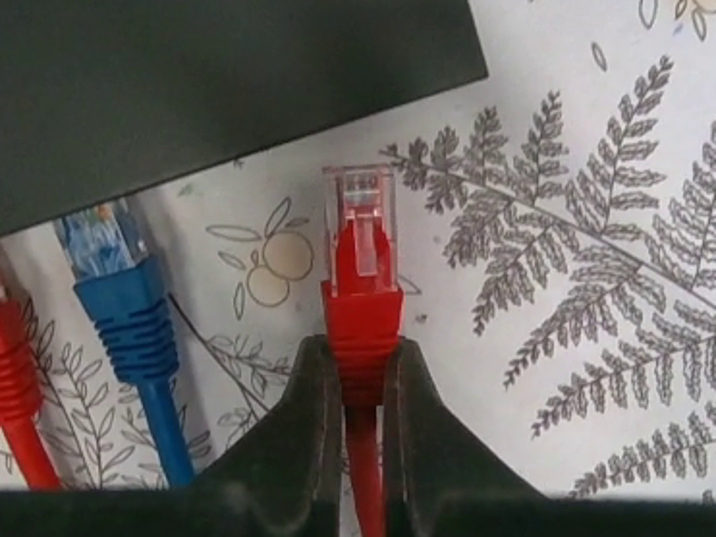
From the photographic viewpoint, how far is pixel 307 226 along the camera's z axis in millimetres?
146

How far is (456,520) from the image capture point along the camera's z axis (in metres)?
0.037

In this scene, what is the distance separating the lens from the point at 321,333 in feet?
0.498

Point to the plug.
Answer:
(363,242)

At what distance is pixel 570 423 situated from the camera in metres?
0.155

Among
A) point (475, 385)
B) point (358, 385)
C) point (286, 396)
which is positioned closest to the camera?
point (286, 396)

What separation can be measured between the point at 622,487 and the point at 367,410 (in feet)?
0.205

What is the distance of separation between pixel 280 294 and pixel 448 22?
6.3 centimetres

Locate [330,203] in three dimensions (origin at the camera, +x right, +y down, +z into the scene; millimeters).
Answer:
(-4, -11, 126)

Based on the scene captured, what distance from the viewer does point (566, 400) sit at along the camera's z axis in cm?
15.4

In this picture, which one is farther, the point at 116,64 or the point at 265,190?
the point at 265,190

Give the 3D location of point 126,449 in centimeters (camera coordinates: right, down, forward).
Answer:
(-4.8, 3.8, 16.0)

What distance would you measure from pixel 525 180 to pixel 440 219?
0.057 feet

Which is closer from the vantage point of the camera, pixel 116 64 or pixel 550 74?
pixel 116 64

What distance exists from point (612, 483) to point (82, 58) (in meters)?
0.130

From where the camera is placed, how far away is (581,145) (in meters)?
0.140

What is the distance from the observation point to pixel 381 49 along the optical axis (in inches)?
4.45

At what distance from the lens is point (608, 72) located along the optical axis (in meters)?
0.137
